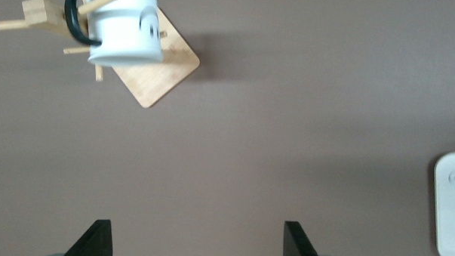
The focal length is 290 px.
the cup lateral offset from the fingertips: 4 inches left
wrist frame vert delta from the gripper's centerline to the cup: 6 inches up
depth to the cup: 13 inches
